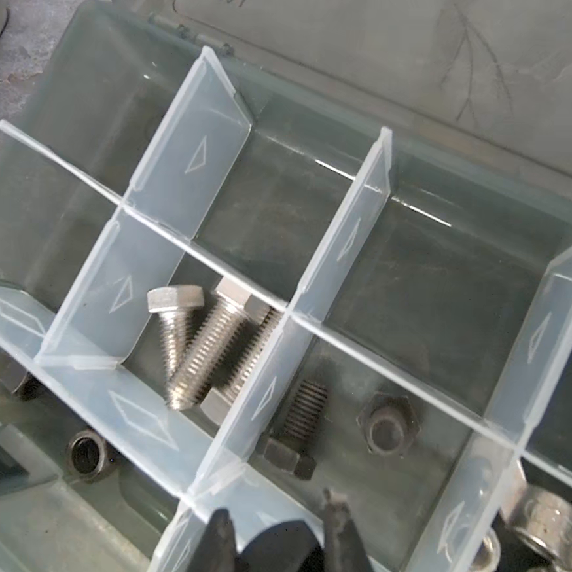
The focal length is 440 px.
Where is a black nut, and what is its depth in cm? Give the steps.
Location: (387, 418)
Edges: (363, 434), (414, 412)
Span in pixels = sqrt((414 - 363)**2 + (434 - 412)**2) = 56 px
True span ~ 2.1 cm
Distance from the camera = focal length * true span / span in pixels = 440 * 2.1 / 56 = 16.5 cm
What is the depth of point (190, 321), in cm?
19.4
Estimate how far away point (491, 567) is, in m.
0.15
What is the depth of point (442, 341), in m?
0.18
